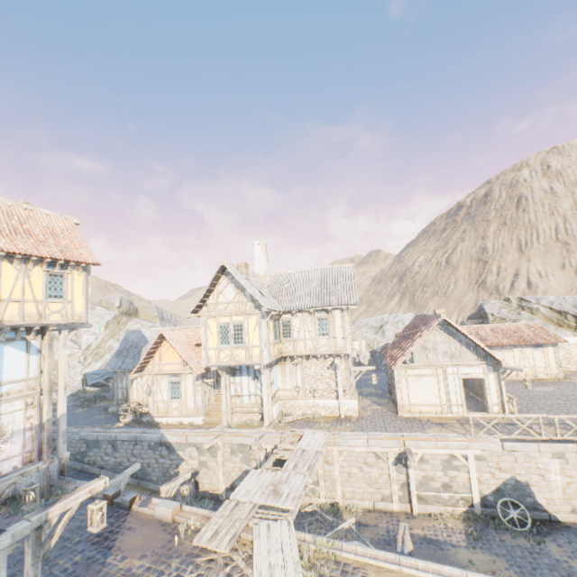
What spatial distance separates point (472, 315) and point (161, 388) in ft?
131

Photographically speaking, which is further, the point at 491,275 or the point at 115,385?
the point at 491,275

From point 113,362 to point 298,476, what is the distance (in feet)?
63.4

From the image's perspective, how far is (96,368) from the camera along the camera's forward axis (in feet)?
130

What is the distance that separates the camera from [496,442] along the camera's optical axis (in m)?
13.5

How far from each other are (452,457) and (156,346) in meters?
18.3

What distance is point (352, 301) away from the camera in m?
18.4

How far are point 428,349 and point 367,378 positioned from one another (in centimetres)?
1251

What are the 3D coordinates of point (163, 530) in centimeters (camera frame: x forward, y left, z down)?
(919, 398, 771)

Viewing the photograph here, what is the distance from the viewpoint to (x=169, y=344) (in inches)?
785

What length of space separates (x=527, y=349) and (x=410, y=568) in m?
24.4

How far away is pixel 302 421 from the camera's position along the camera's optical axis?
18078mm

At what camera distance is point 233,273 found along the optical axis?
16.4m

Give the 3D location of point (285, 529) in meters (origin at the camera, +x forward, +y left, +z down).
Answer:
(8.55, 0.09, 7.15)

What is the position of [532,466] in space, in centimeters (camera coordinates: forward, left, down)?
(1314, -1111, 811)

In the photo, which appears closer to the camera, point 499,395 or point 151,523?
point 151,523

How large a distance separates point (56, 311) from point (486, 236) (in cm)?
8020

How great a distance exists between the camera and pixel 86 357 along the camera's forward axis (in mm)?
40062

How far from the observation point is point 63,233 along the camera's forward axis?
15062mm

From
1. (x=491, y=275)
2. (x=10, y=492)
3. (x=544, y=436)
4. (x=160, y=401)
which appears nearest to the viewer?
(x=10, y=492)

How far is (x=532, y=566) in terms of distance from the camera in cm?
1063

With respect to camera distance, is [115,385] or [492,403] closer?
[492,403]

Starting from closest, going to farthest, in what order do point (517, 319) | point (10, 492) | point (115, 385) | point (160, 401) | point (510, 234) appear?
point (10, 492) → point (160, 401) → point (115, 385) → point (517, 319) → point (510, 234)
